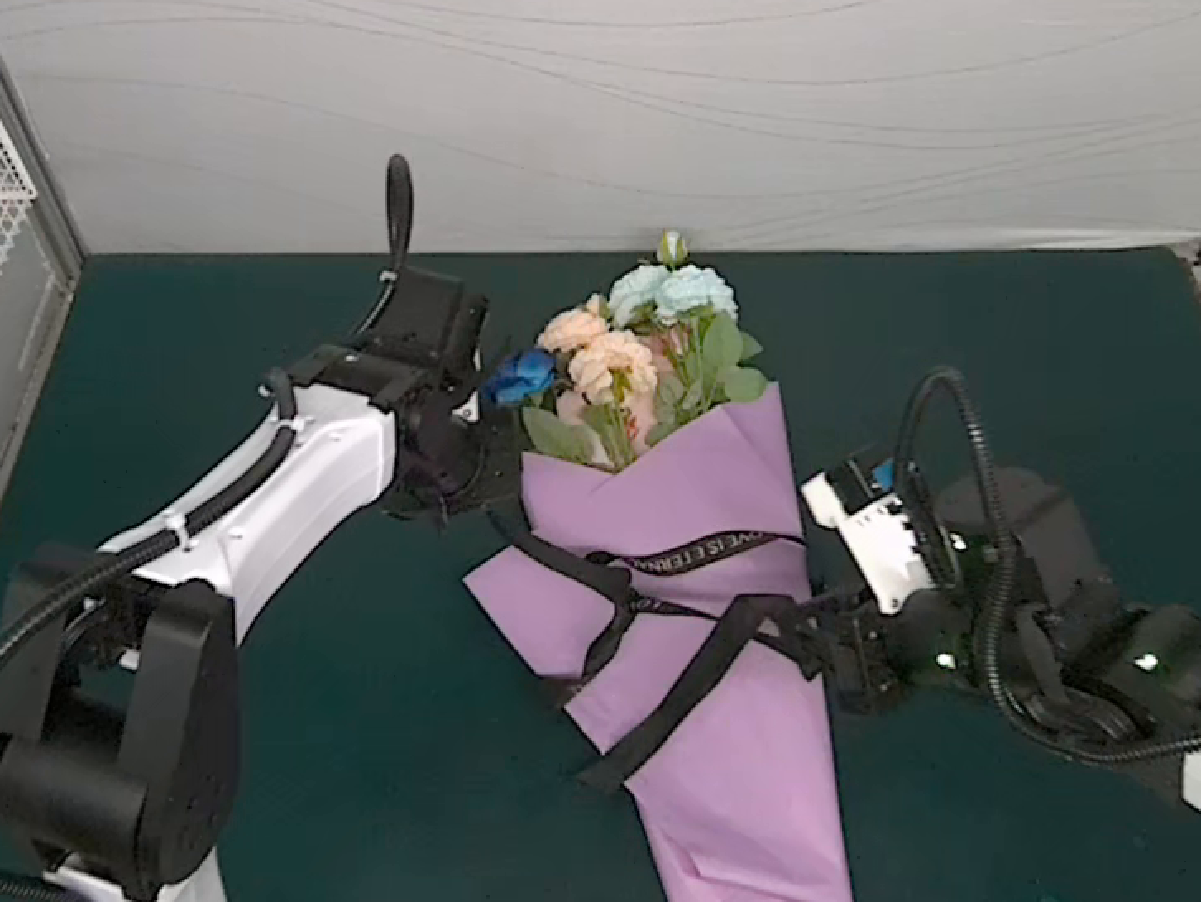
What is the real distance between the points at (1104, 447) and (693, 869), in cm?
55.0
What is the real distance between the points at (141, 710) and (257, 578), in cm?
8.2
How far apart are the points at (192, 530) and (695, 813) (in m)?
0.467
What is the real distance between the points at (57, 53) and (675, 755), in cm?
80.0
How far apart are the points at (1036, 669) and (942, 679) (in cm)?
7.8
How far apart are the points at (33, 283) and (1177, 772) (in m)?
1.113
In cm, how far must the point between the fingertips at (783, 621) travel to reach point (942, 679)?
13.5
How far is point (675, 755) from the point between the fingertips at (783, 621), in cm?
14.0
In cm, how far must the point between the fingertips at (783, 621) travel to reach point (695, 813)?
16.8
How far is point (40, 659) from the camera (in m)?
0.485
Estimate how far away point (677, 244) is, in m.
1.171
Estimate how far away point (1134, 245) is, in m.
1.280
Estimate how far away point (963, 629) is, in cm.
66.6
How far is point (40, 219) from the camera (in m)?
1.192
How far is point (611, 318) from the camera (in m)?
1.145
